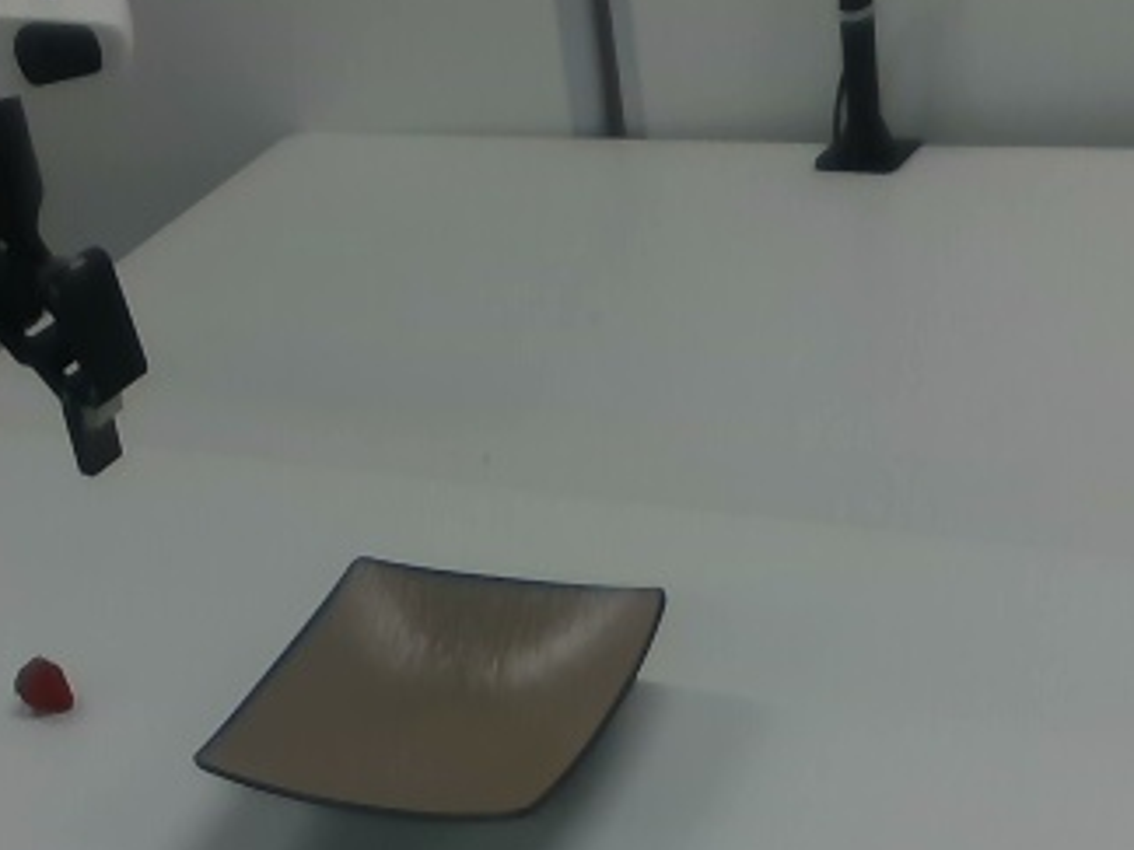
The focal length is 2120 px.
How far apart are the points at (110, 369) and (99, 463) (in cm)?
5.2
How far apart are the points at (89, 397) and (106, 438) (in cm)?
2.5
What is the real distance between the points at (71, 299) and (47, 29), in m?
0.11
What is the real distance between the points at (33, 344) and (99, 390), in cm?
3.6
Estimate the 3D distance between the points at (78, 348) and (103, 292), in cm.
2.5
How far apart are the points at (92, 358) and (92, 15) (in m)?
0.14
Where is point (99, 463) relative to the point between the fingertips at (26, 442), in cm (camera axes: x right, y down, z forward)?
3.8, 1.2, -3.5
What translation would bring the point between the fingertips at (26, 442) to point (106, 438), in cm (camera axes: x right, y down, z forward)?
4.2, 0.1, -4.1
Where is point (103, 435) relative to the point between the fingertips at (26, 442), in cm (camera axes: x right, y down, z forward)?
4.1, 0.0, -4.3
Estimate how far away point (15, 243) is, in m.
0.87
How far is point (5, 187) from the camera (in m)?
0.86
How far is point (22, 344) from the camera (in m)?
0.89
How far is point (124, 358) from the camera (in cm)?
89.2
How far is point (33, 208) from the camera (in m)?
0.87
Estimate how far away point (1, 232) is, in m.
0.86
